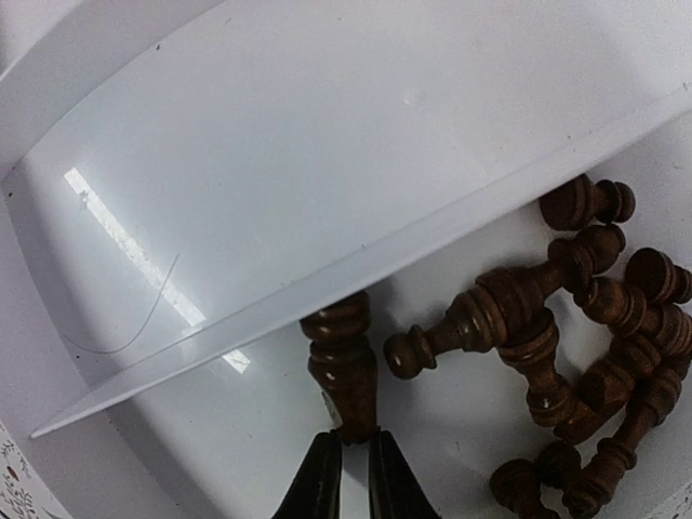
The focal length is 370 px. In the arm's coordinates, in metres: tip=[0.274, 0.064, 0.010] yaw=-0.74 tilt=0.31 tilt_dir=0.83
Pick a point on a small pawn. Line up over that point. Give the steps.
Small pawn: pixel (570, 205)
Going straight down, the gripper lands at: (352, 440)
Error right in the image ≈ 0.053 m
Error up in the image ≈ 0.065 m
Image right, in the arm's axes = (cos(yaw), sin(yaw)) = (cos(-0.74), sin(-0.74)) = (0.738, -0.674)
Image up, in the arm's axes = (-sin(yaw), cos(yaw)) = (0.674, 0.738)
Move = error right * image right + error up * image up = 0.053 * (0.738, -0.674) + 0.065 * (0.674, 0.738) = (0.083, 0.012) m
Goal = tip + move = (0.274, 0.064) + (0.083, 0.012) = (0.357, 0.076) m
Length of the move = sqrt(0.083^2 + 0.012^2) = 0.084 m
Lined up before moving (within 0.02 m)? 0.084 >= 0.02, so no
